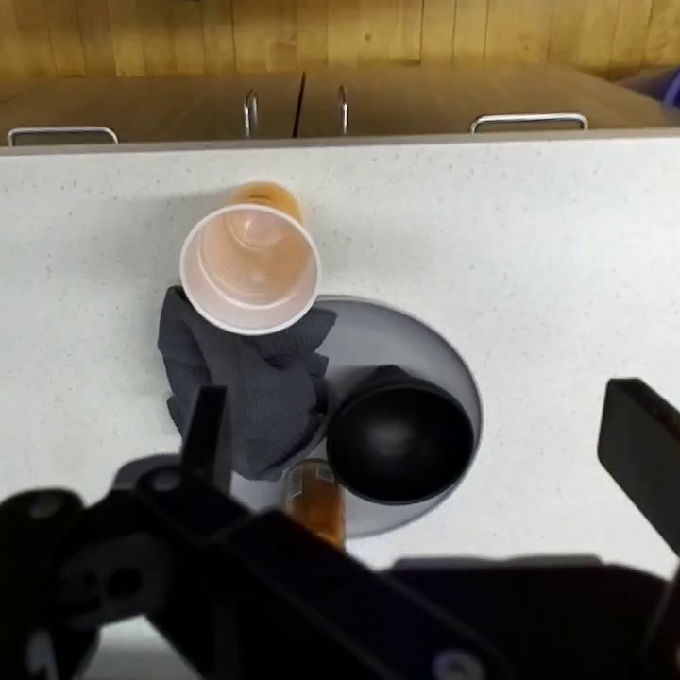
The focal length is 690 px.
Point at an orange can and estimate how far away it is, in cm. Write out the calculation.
Position in the image: (314, 500)
Opposite edges: (287, 504), (344, 504)
Span in pixels = 344 − 287 = 57 px
Actual span ≈ 5.0 cm
Depth = focal length × actual span ÷ span in pixels = 690 × 5.0 ÷ 57 = 60.5 cm
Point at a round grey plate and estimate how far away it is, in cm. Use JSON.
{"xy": [408, 341], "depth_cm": 59.6}
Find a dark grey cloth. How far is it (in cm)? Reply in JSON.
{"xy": [251, 398], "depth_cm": 52.4}
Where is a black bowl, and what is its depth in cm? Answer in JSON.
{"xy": [400, 443], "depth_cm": 60.2}
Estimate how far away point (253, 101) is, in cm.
85.4
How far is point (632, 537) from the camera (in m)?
0.689
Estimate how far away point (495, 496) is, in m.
0.673
